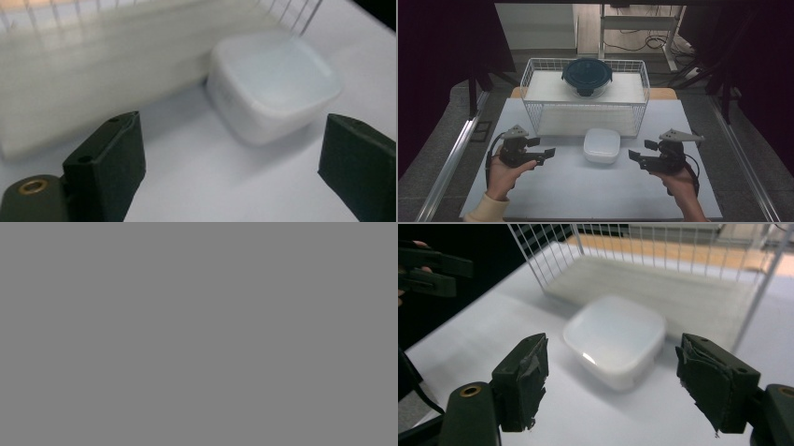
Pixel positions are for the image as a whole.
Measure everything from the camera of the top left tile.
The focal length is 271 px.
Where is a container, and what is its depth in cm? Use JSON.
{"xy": [275, 86], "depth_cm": 26.0}
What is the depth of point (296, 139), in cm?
31.4
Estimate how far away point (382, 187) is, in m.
0.077
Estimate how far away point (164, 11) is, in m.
0.367
